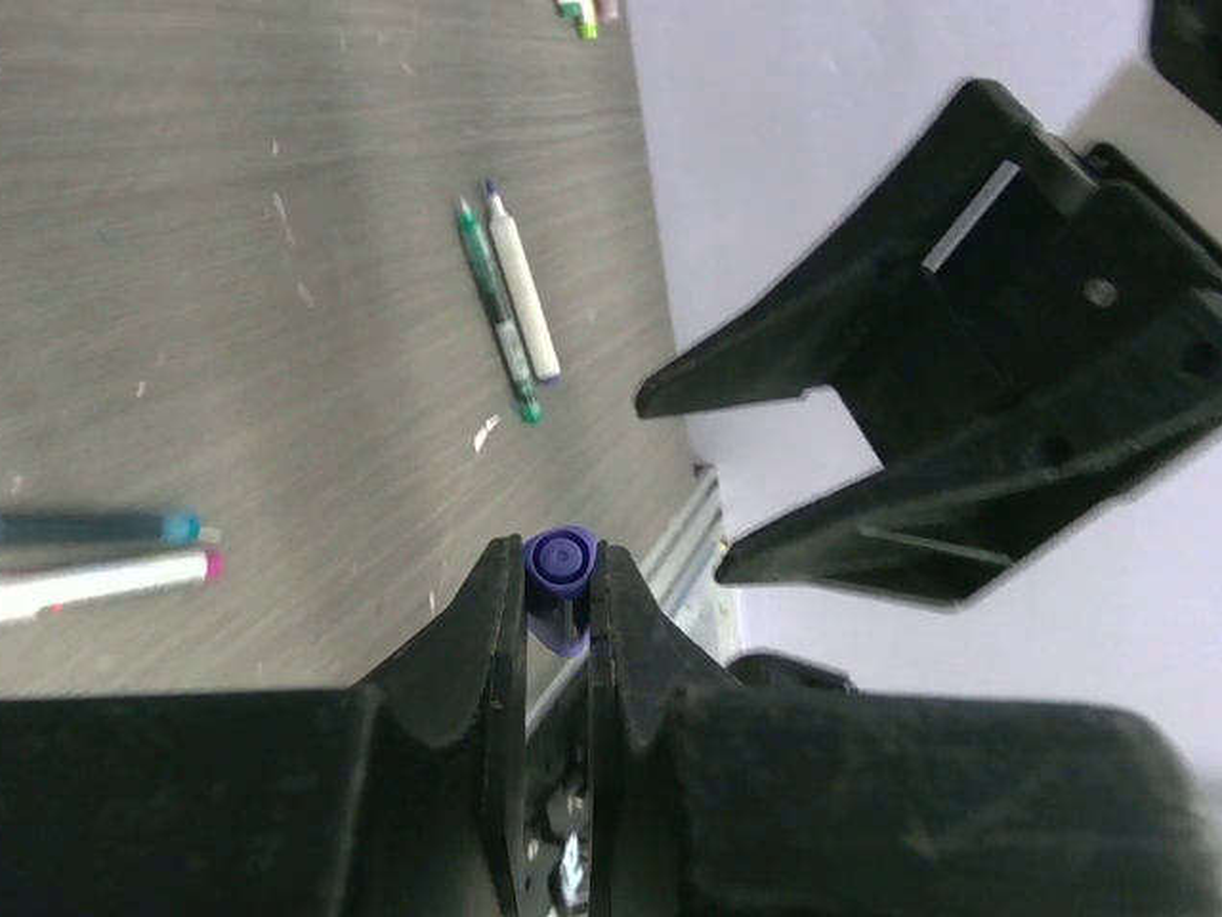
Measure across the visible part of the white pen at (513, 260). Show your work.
True span ≈ 10.8 cm
Endpoints: (488, 181), (551, 382)
Apparent span = √((551 - 488)² + (382 - 181)²) = 211 px
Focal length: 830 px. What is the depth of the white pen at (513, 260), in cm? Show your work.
Distance = focal length · true span / apparent span = 830 · 10.8 / 211 = 42.5 cm
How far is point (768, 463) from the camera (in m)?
0.707
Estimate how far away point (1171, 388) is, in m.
0.170
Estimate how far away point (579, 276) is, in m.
0.503
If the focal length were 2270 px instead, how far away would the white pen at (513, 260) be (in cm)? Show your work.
Distance = focal length · true span / apparent span = 2270 · 10.8 / 211 = 116.2 cm
